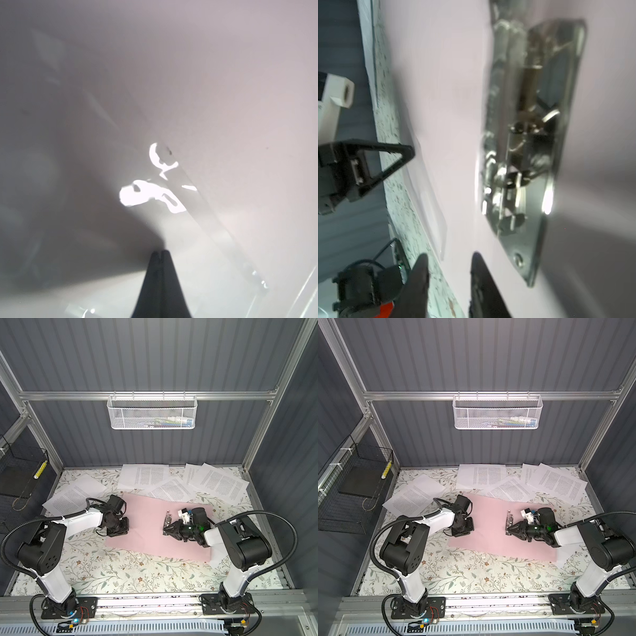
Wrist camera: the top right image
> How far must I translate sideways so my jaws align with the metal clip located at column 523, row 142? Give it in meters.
Right by 0.033 meters
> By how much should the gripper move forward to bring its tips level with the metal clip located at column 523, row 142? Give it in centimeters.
About 2.1 centimeters
